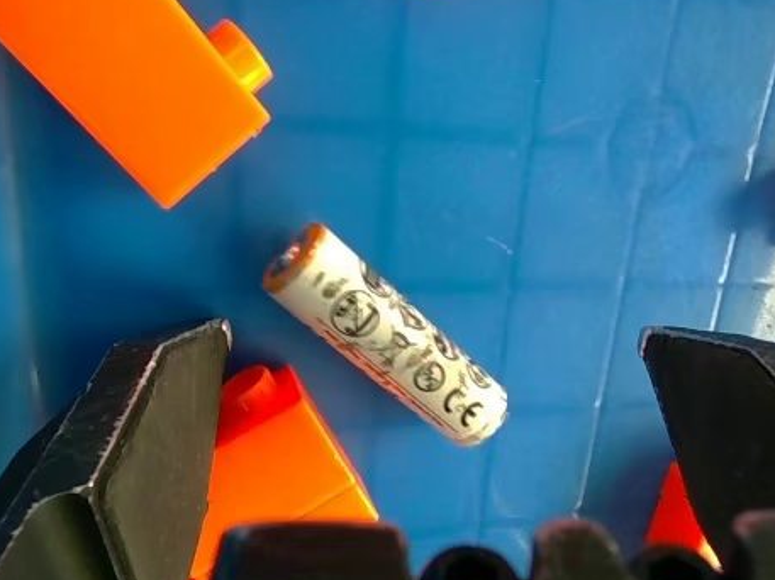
> What would the slim grey-silver cylindrical battery measure tip to tip? Tell me briefly.
Roughly 4.9 cm.
> Width of the slim grey-silver cylindrical battery please. Tell me briefly.
1.3 cm, roughly.
